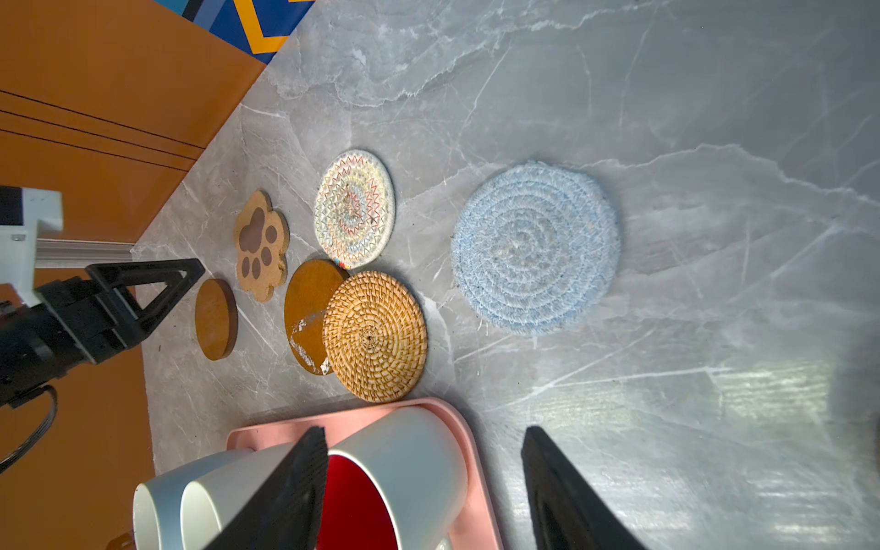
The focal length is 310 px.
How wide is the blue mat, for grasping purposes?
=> 107 millimetres
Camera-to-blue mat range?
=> 201 millimetres
